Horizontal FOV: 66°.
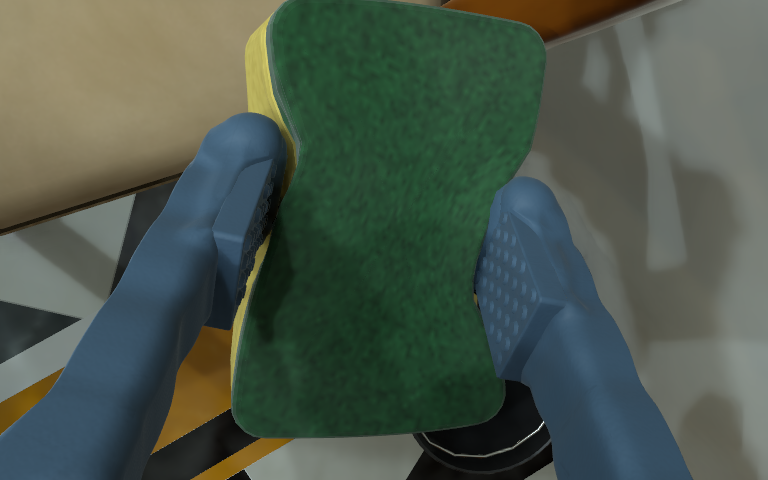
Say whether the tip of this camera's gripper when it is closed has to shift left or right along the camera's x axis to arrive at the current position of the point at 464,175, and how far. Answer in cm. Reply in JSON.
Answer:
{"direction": "right", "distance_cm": 1.9}

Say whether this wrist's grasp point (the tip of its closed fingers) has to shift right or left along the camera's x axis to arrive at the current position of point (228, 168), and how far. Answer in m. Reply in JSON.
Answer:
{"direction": "left", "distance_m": 0.029}

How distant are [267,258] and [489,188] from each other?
51mm

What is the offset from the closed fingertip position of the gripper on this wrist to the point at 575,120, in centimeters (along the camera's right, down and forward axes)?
(15.9, -9.1, 35.4)

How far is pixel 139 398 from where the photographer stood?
7.0 centimetres

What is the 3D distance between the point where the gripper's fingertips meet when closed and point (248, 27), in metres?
0.12

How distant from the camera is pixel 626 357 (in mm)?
99

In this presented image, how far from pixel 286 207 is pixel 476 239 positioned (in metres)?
0.04

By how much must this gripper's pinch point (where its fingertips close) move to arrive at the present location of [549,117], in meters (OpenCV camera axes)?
(0.149, -0.102, 0.394)

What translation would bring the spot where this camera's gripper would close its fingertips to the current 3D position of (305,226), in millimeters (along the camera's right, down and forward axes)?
(-16, 5, -14)

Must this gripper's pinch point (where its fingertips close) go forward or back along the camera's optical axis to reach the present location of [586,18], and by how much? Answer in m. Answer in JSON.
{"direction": "forward", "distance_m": 0.035}

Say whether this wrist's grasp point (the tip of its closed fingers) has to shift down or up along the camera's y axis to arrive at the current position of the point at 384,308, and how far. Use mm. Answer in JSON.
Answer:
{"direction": "down", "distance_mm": 23}

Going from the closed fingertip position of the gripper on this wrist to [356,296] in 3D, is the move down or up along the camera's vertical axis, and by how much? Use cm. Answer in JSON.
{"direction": "down", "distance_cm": 2.0}

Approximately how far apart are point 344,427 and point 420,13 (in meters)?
0.09

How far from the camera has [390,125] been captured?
0.13 metres

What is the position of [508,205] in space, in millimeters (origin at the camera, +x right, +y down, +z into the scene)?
(27, -7, 126)

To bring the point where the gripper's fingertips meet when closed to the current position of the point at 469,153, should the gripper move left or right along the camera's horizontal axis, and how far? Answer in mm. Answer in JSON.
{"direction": "right", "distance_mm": 20}

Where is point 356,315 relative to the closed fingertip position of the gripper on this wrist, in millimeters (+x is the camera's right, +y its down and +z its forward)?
(-5, 24, -6)

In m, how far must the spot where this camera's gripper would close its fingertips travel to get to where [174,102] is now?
0.12

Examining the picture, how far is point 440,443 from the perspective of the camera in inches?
21.25
